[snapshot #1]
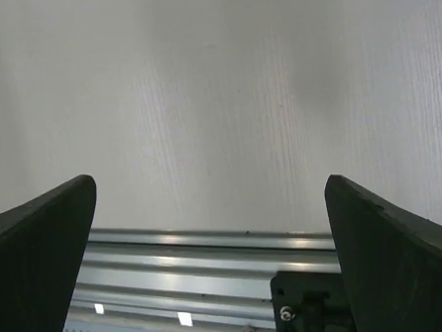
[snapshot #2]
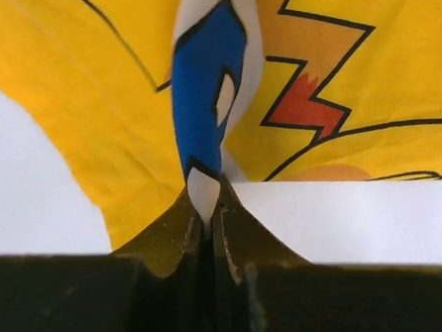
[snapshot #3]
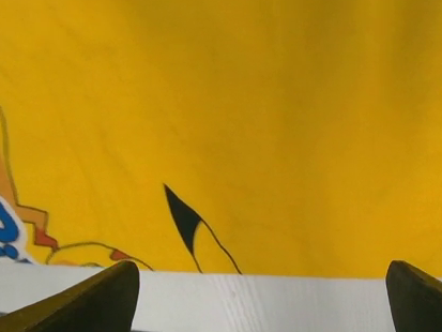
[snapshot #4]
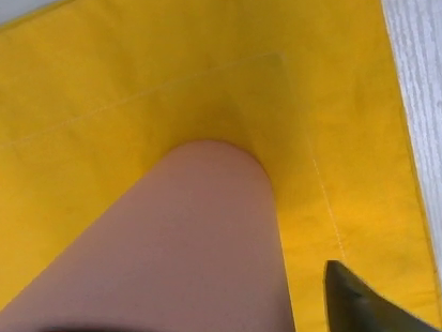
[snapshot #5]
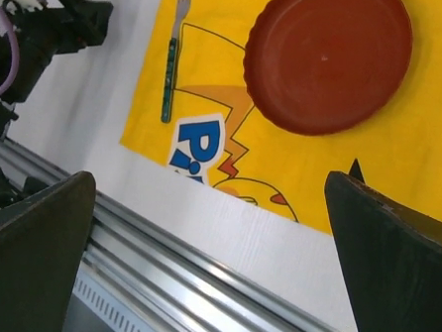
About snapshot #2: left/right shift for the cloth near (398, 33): Right 2.5 inches
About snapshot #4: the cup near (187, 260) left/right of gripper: Left
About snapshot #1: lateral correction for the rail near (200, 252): Left 0.6 inches
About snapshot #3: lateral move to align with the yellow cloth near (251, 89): Left 0.3 inches
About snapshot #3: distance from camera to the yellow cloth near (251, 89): 9.0 inches
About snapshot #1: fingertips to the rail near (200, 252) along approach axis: 2.7 inches
